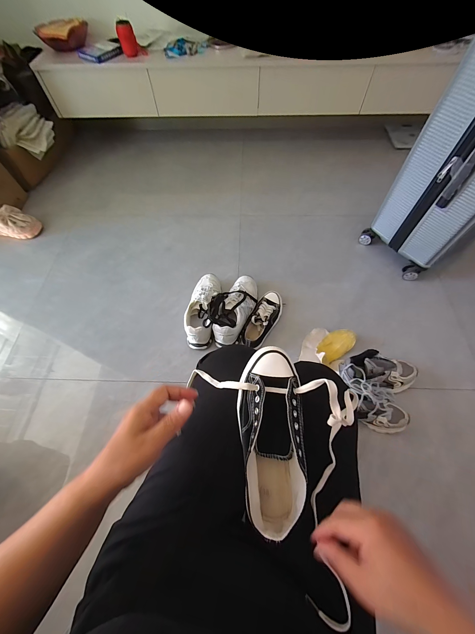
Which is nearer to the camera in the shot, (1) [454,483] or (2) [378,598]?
(2) [378,598]

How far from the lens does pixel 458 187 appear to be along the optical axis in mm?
721

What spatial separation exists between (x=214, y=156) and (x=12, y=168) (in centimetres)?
103.5

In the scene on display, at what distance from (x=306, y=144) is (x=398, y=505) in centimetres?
176.4

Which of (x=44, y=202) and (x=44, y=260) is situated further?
(x=44, y=202)

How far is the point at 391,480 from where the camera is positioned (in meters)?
0.70

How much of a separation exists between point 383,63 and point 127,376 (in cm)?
175.8

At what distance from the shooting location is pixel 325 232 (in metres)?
1.13

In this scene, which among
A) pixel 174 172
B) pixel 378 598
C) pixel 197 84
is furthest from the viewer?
pixel 174 172

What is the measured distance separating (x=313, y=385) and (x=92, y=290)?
36.27 inches

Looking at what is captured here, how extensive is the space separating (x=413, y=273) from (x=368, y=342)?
34.2 cm

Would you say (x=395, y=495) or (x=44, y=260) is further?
(x=44, y=260)

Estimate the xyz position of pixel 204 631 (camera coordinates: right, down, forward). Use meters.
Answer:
(-0.035, 0.333, 0.266)

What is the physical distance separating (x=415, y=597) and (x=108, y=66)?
1.80 meters

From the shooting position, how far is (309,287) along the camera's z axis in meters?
1.00

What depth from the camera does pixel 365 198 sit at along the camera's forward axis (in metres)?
1.22

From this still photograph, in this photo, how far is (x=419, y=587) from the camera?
0.22 m

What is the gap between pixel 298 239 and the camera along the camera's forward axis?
1108mm

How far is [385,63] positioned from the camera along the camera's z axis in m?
1.17

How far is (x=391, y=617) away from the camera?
0.700ft

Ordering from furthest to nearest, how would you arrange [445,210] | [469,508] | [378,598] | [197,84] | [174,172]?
[174,172] → [197,84] → [445,210] → [469,508] → [378,598]

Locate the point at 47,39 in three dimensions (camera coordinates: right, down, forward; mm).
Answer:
(-857, -1247, 1130)

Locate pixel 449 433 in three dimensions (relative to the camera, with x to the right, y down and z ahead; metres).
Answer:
(0.640, 0.350, 0.757)
